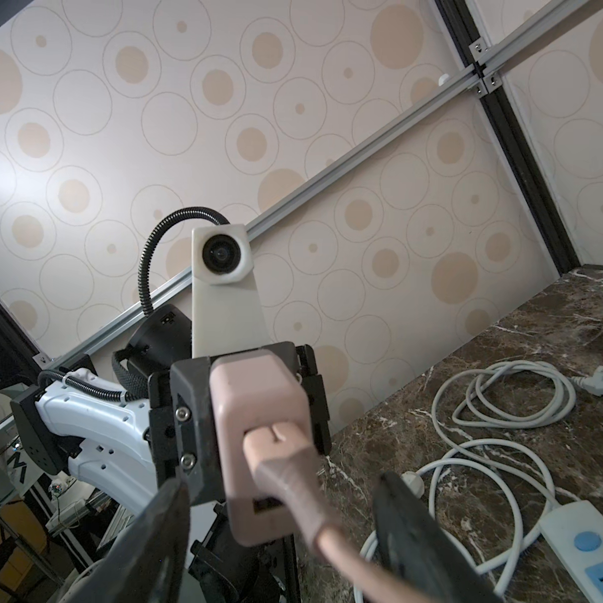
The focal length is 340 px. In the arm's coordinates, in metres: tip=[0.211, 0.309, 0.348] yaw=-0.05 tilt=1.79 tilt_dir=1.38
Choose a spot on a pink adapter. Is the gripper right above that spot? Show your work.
Pink adapter: at (253, 408)
Where the gripper would land: (279, 491)
Error right in the image ≈ 0.006 m (measured in the arm's xy plane; from this camera angle, the point appears left of the landing spot)
Error up in the image ≈ 0.000 m
Image right, in the arm's axes = (cos(yaw), sin(yaw)) = (cos(-0.05), sin(-0.05)) = (0.999, -0.050)
Image up, in the arm's axes = (-sin(yaw), cos(yaw)) = (0.050, 0.999)
Move = error right * image right + error up * image up = 0.006 * (0.999, -0.050) + 0.000 * (0.050, 0.999) = (0.006, 0.000) m
New position = tip + move = (0.211, 0.309) + (0.006, 0.000) = (0.217, 0.309) m
Length of the move = sqrt(0.006^2 + 0.000^2) = 0.006 m
Lined up (within 0.02 m)? 0.006 < 0.02, so yes
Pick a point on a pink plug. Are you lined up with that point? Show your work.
Pink plug: at (276, 440)
Where the gripper would land: (279, 491)
Error right in the image ≈ 0.009 m
Error up in the image ≈ -0.007 m (measured in the arm's xy plane; from this camera angle, the point appears above the landing spot)
Image right, in the arm's axes = (cos(yaw), sin(yaw)) = (cos(-0.05), sin(-0.05)) = (0.999, -0.050)
Image up, in the arm's axes = (-sin(yaw), cos(yaw)) = (0.050, 0.999)
Move = error right * image right + error up * image up = 0.009 * (0.999, -0.050) + (-0.007) * (0.050, 0.999) = (0.009, -0.007) m
New position = tip + move = (0.211, 0.309) + (0.009, -0.007) = (0.220, 0.302) m
Length of the move = sqrt(0.009^2 + (-0.007)^2) = 0.011 m
Lined up (within 0.02 m)? 0.011 < 0.02, so yes
